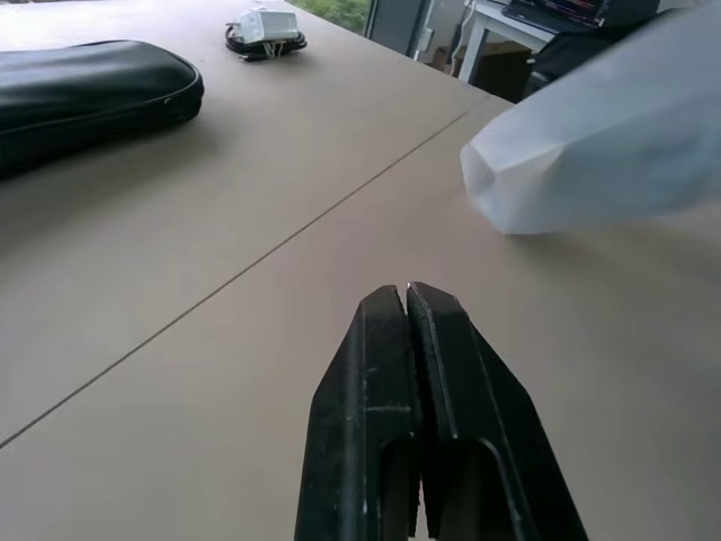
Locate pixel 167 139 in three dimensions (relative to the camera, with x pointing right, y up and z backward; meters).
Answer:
(-0.140, 0.097, -0.319)

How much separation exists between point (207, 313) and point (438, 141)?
295 millimetres

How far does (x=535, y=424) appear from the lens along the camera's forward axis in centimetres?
6.1

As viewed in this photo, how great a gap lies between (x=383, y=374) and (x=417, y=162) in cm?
33.3

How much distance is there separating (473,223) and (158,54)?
0.888ft

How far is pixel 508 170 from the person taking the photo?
26.3 centimetres

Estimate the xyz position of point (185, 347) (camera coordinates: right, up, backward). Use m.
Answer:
(-0.078, -0.033, -0.197)

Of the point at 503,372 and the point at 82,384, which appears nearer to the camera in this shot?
the point at 503,372

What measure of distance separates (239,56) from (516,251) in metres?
0.35

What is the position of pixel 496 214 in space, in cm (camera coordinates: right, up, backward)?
(8.7, 3.8, -28.8)

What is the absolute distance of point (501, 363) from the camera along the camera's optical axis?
0.222 ft

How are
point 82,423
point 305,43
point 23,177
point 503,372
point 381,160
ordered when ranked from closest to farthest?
point 503,372 → point 82,423 → point 23,177 → point 381,160 → point 305,43

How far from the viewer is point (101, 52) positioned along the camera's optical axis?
317 millimetres

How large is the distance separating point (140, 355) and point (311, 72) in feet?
1.26

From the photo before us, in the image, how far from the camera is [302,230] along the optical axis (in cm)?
27.5

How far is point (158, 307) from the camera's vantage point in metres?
0.21

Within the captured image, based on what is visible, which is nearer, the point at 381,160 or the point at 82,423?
the point at 82,423

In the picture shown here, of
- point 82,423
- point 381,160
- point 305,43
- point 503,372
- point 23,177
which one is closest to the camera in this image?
point 503,372

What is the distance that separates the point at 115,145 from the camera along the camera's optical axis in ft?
0.98

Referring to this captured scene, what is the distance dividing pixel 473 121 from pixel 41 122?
0.39 meters

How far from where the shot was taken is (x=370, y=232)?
28.8cm

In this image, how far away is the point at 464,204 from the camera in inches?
13.47
